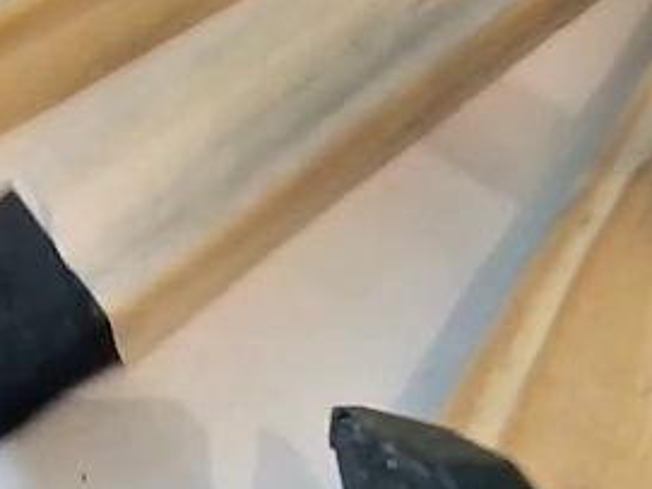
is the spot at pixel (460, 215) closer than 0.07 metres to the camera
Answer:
Nope
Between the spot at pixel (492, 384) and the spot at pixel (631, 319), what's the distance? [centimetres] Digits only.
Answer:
2.6
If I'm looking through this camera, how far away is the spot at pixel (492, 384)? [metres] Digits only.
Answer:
0.126
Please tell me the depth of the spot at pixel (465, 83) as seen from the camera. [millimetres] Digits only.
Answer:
168
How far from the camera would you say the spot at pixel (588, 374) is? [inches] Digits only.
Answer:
5.0
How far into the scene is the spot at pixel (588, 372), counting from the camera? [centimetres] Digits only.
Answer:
12.8
